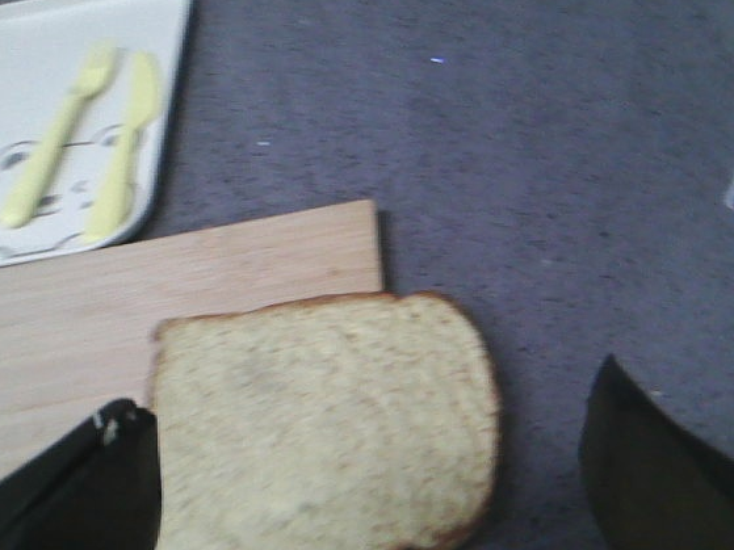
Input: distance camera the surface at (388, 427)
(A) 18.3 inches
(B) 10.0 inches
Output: (B)
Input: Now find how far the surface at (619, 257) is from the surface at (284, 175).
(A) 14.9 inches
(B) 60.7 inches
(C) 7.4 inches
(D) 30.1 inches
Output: (C)
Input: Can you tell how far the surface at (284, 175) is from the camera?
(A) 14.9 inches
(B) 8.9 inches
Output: (A)
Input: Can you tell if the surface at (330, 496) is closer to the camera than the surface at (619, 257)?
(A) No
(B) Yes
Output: (B)
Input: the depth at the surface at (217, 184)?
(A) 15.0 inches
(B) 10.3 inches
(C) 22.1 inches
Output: (A)
